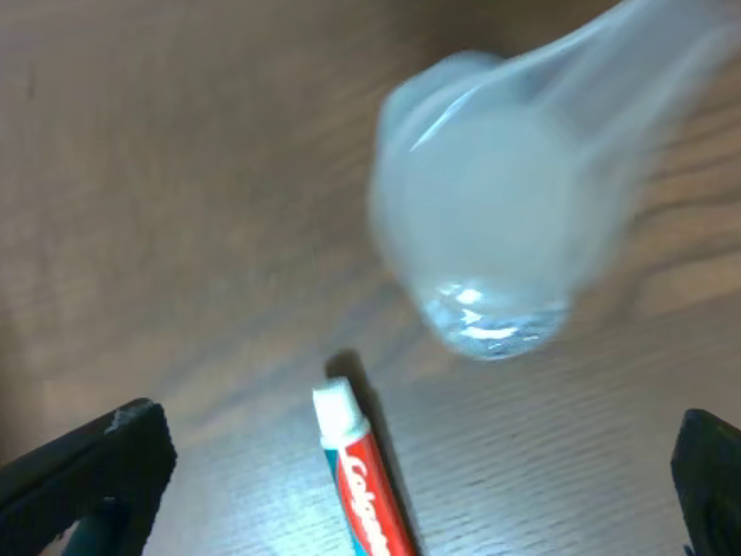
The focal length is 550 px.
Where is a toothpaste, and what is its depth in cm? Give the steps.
Pixel: (373, 514)
Endpoints: (336, 479), (382, 463)
Span in pixels = sqrt((382 - 336)**2 + (479 - 463)**2) = 49 px
Actual span ~ 2.0 cm
Depth = focal length * actual span / span in pixels = 550 * 2.0 / 49 = 22.4 cm
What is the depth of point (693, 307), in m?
0.236
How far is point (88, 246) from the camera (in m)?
0.252
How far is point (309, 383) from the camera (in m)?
0.248
